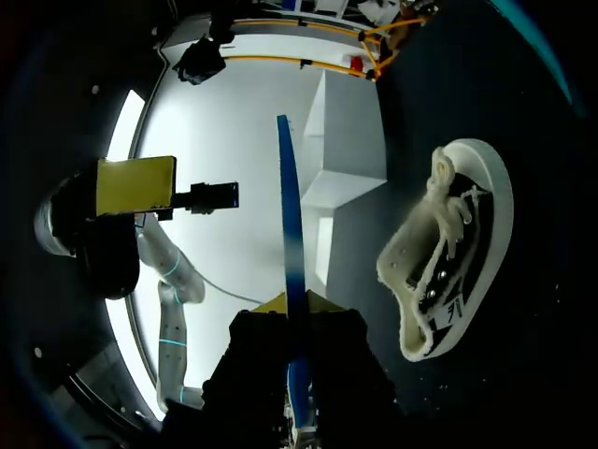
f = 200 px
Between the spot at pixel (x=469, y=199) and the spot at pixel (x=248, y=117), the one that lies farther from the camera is the spot at pixel (x=248, y=117).
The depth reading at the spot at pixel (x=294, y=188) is 0.10 meters.
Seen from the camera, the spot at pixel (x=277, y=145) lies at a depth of 1.51 meters.
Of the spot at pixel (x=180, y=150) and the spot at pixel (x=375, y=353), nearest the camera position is the spot at pixel (x=375, y=353).
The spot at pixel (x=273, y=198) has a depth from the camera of 1.49 meters.
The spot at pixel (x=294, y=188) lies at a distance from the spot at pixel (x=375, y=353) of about 0.40 meters.
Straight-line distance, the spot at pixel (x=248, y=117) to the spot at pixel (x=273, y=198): 0.76 meters.
